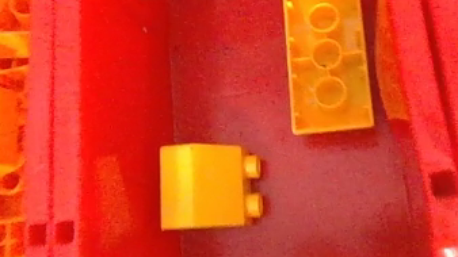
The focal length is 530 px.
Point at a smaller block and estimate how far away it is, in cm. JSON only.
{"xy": [203, 187], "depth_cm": 20.3}
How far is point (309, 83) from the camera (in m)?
0.21
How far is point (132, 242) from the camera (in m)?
0.19
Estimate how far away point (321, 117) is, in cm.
20.9
